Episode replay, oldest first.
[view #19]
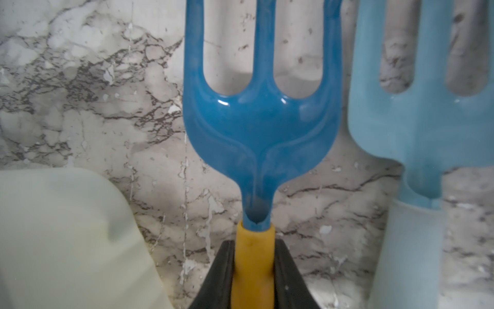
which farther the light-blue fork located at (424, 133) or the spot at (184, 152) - the spot at (184, 152)
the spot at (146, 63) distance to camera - 10.4 centimetres
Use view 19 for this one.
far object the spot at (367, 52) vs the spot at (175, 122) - the spot at (175, 122)
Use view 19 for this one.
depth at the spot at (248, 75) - 9.4 centimetres
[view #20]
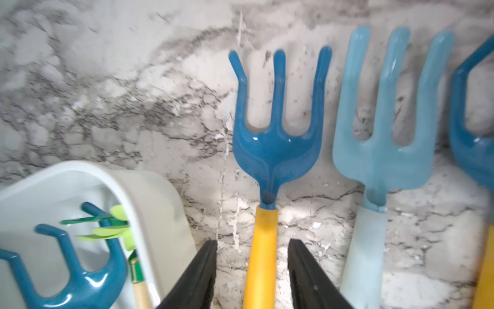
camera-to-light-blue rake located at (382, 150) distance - 12.4 centimetres
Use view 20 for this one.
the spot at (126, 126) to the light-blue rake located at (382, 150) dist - 22.1 centimetres
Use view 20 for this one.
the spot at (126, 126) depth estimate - 17.0 centimetres
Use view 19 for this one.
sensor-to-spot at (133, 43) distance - 10.4 centimetres
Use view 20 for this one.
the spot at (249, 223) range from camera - 14.9 centimetres
